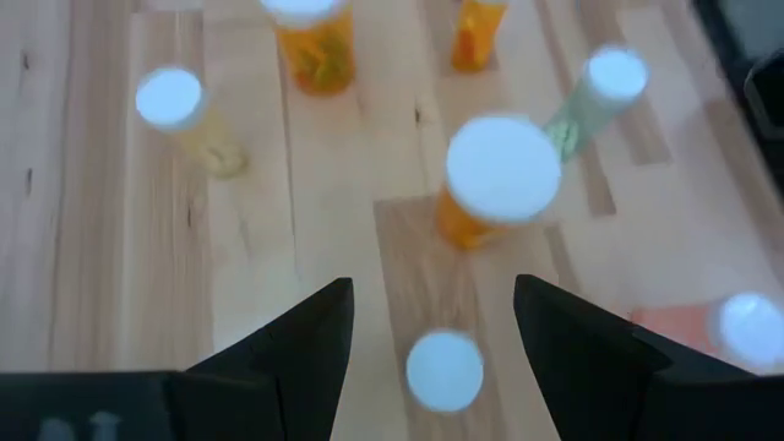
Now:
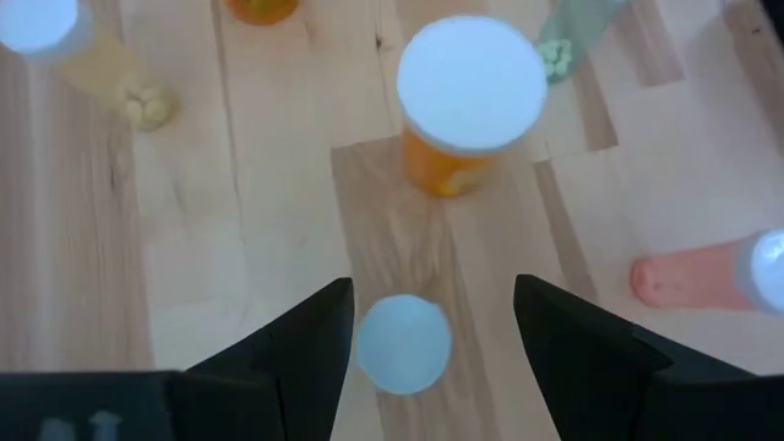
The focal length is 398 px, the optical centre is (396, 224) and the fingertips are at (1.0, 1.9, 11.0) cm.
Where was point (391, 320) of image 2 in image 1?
[431, 355]
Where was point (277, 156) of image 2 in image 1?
[328, 205]
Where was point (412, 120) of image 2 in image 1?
[453, 190]
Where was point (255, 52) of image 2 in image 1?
[314, 119]
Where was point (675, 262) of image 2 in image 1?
[663, 315]
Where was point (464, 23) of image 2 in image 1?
[496, 123]
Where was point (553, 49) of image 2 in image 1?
[563, 131]
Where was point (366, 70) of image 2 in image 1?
[406, 139]
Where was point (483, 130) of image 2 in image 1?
[510, 203]
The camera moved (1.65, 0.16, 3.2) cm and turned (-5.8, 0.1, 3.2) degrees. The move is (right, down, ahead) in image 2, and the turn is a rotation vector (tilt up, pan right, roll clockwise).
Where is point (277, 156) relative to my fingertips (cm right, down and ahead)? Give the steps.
Match in image 1: (328, 205)
Lens distortion: small
Corrected for the turn = (328, 205) rotated by (5.8, -0.1, -3.2) degrees = (325, 168)
Parallax in x = 325 - 277 = 48 px
Pixels from centre = 325 - 396 = -71 px
Depth = (focal length * move right - pixels from centre * move ahead) / parallax = (398 * 1.65 - (-71) * 3.2) / 48 = (656.7 - (-227.2)) / 48 = 883.9 / 48 = 18.4 cm
Right of the camera = (x - centre x) * depth / focal length = (277 - 396) * 18.4 / 398 = -5.5 cm
Down from the camera = (y - centre y) * depth / focal length = (156 - 224) * 18.4 / 398 = -3.1 cm
Offset = (right, down, depth) - fingertips = (-5.5, -3.1, 18.4) - (1.0, 1.9, 11.0) = (-6.5, -5.0, 7.4) cm
Between the fingers? no
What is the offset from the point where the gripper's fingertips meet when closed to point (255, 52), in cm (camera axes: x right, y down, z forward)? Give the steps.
Match in image 1: (314, 119)
Lens distortion: small
Corrected for the turn = (314, 119) rotated by (5.8, -0.1, -3.2) degrees = (304, 80)
Parallax in x = 304 - 255 = 49 px
Pixels from centre = 304 - 396 = -92 px
Depth = (focal length * move right - pixels from centre * move ahead) / parallax = (398 * 1.65 - (-92) * 3.2) / 49 = (656.7 - (-294.4)) / 49 = 951.1 / 49 = 19.4 cm
Right of the camera = (x - centre x) * depth / focal length = (255 - 396) * 19.4 / 398 = -6.9 cm
Down from the camera = (y - centre y) * depth / focal length = (52 - 224) * 19.4 / 398 = -8.4 cm
Offset = (right, down, depth) - fingertips = (-6.9, -8.4, 19.4) - (1.0, 1.9, 11.0) = (-7.9, -10.3, 8.4) cm
Between the fingers? no
